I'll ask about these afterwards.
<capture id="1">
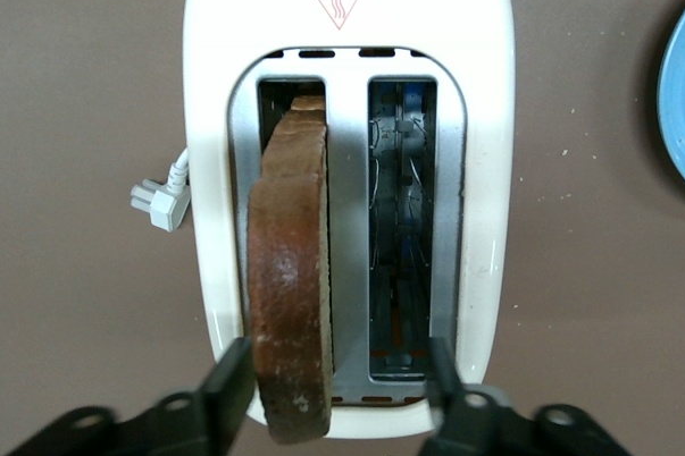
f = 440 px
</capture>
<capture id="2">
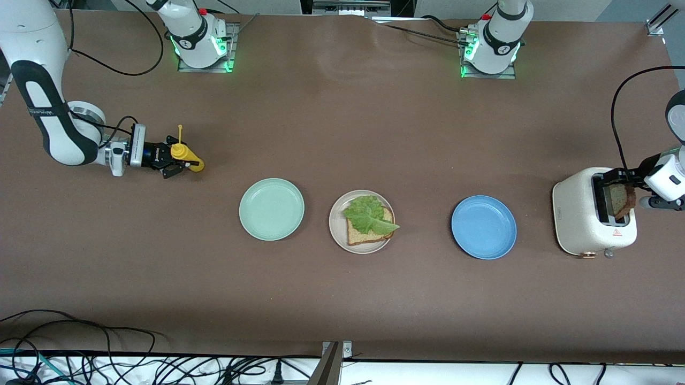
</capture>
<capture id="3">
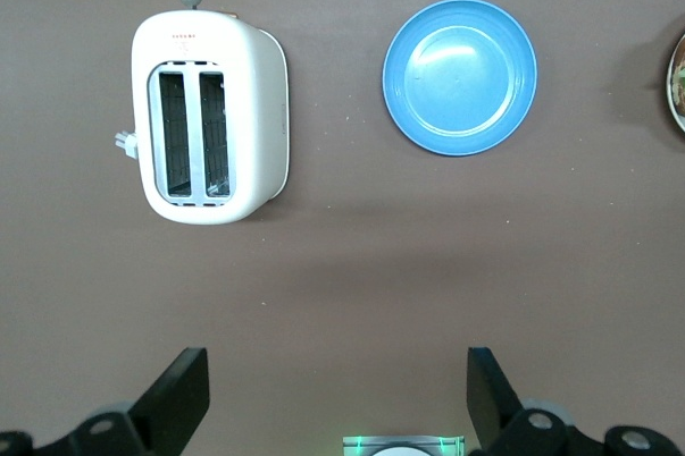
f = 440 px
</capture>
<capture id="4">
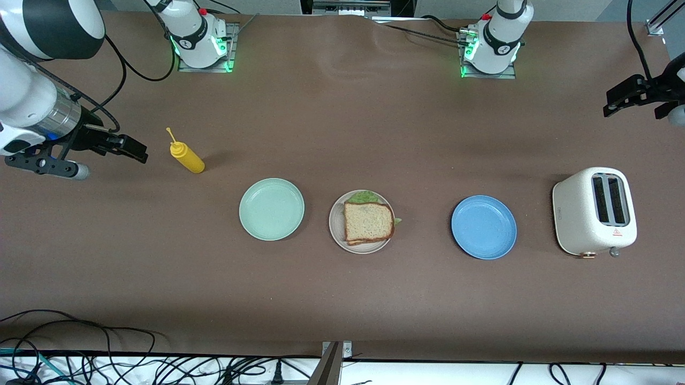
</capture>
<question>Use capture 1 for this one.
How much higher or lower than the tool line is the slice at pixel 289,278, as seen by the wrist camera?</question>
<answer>4.3 cm up</answer>
